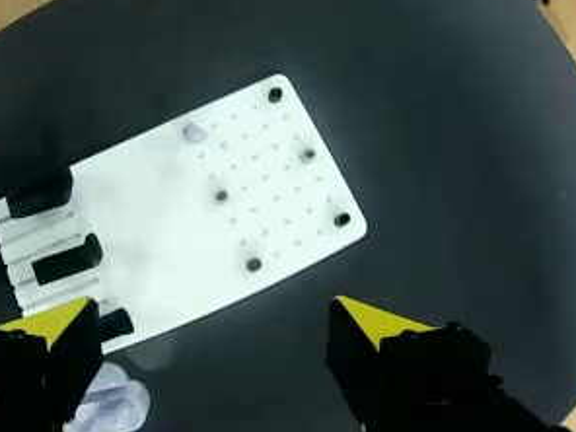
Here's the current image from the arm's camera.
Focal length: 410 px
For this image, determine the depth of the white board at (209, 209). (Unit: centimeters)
roughly 32.9 centimeters
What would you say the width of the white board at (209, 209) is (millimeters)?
roughly 158 millimeters
